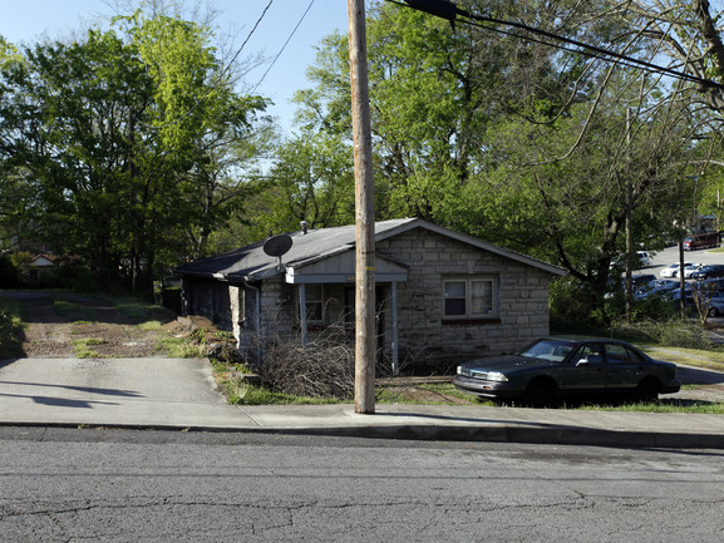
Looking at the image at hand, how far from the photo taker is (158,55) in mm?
33840

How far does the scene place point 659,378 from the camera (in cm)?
1434

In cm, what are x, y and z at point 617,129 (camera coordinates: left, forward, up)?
(-753, 2046, 417)

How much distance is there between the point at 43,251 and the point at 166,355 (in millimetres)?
69917

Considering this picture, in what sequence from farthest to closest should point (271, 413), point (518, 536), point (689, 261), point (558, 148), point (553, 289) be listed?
point (689, 261)
point (553, 289)
point (558, 148)
point (271, 413)
point (518, 536)

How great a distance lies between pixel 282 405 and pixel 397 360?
7607 mm

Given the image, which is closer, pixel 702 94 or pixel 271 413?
pixel 271 413

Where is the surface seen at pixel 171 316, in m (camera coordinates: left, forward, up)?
(5.85, 21.68, -1.39)

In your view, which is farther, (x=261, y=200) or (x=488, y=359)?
(x=261, y=200)

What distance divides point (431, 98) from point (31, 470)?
3024cm

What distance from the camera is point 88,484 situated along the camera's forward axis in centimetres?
618

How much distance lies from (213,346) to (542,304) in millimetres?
10467

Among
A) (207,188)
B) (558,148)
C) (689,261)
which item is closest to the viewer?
(558,148)

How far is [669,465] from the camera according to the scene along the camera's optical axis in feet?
28.6

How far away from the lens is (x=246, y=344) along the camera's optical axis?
19301 mm

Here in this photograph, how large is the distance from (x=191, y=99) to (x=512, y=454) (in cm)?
2698

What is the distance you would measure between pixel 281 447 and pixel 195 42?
31031mm

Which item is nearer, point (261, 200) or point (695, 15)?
point (695, 15)

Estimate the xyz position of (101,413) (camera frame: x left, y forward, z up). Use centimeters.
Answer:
(333, 903, -181)

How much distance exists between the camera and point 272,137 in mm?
40731

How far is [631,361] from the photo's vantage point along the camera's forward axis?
46.6 ft

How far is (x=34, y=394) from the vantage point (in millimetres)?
9990

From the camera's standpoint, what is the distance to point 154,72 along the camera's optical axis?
33341 millimetres
